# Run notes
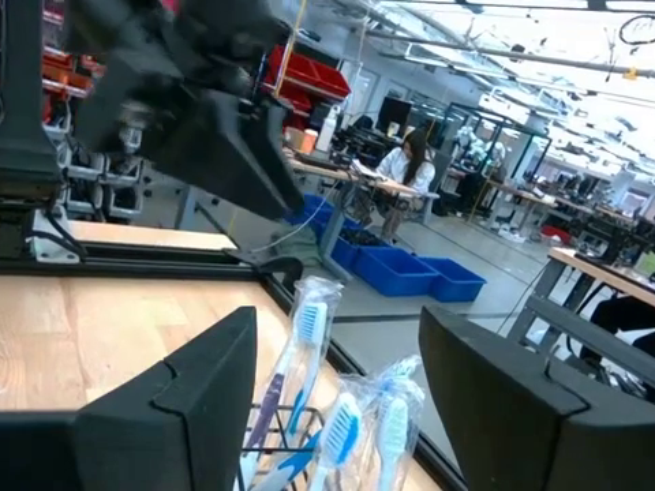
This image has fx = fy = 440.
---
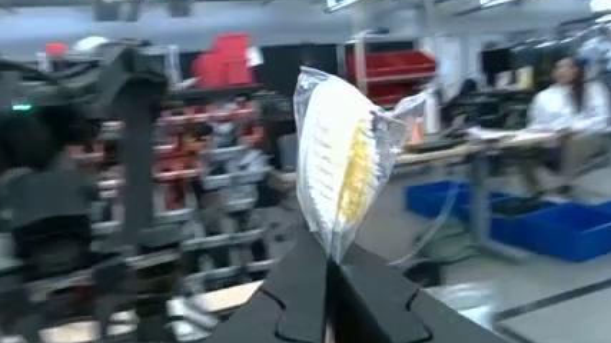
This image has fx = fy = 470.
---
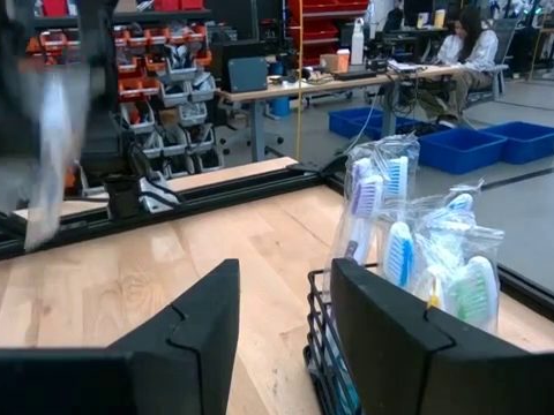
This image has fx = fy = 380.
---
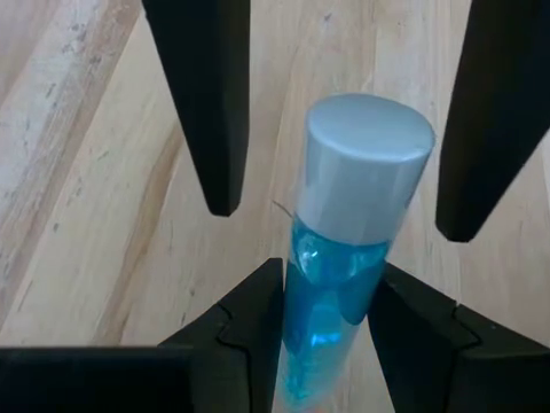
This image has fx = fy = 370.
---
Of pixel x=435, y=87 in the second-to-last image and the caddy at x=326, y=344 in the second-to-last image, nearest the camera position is the caddy at x=326, y=344 in the second-to-last image.
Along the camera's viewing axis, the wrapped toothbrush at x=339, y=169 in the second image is 10 cm out.
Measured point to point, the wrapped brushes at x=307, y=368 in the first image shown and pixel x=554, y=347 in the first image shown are 288 cm apart.
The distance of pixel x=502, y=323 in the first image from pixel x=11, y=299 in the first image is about 333 cm.
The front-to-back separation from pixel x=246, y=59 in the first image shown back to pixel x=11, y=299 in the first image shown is 19 cm.
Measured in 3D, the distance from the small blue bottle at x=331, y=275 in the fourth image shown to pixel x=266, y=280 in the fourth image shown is 2 cm.
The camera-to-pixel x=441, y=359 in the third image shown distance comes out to 6 cm.
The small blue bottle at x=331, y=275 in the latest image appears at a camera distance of 7 cm.
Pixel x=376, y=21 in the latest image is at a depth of 22 cm.
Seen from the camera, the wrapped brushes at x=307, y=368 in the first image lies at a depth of 29 cm.
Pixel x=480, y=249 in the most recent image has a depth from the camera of 17 cm.
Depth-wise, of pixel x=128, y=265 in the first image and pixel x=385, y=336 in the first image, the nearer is pixel x=128, y=265 in the first image.
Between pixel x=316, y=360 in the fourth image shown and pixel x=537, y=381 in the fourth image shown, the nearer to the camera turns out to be pixel x=537, y=381 in the fourth image shown.
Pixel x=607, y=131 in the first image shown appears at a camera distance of 498 cm.
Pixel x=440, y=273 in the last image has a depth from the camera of 16 cm.
